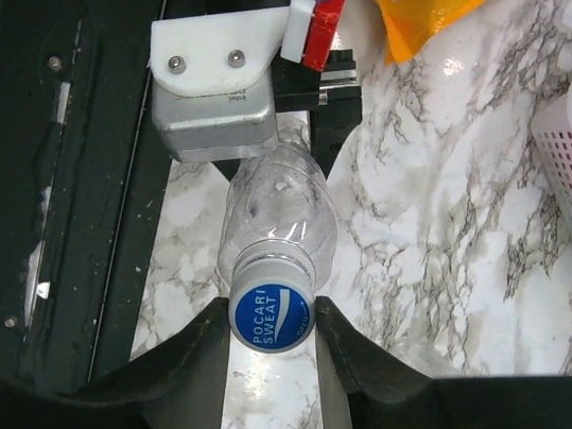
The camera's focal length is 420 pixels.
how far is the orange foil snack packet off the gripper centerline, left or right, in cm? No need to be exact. 11 cm right
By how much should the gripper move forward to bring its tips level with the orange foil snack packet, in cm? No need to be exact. approximately 27 cm
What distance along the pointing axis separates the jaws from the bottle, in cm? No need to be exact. approximately 3 cm
